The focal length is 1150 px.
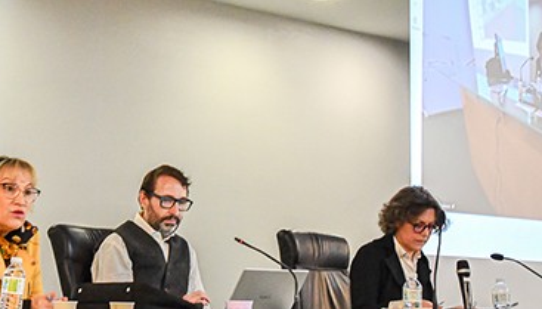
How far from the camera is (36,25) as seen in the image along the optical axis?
5.50 m

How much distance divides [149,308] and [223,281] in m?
3.25

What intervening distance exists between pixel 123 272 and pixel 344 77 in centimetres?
343

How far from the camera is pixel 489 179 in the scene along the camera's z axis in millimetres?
5150

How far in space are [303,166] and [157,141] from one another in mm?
1060

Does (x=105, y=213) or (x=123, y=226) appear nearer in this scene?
(x=123, y=226)

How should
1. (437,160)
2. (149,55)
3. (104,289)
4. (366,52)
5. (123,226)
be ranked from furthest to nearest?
(366,52) > (149,55) > (437,160) > (123,226) > (104,289)

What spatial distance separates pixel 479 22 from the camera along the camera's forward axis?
5.14 m

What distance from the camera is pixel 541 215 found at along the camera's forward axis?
5323mm

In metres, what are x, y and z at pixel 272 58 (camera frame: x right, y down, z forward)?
(0.00, -0.54, 6.59)

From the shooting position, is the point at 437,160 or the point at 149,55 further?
the point at 149,55

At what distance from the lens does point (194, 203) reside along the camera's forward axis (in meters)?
6.06

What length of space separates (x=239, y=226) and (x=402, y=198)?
2.16 m

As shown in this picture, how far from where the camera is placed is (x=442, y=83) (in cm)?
499

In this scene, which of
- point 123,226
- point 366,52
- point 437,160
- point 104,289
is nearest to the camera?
point 104,289

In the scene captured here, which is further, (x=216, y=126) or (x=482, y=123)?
(x=216, y=126)

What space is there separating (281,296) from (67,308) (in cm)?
125

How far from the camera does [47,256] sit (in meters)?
5.46

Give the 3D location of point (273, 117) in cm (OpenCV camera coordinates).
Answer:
(1, -21, 657)

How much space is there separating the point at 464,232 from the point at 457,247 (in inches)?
3.3

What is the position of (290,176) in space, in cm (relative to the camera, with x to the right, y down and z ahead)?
(11, 13, 662)

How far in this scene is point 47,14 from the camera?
5551 millimetres

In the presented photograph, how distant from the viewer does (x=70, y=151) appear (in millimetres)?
5587
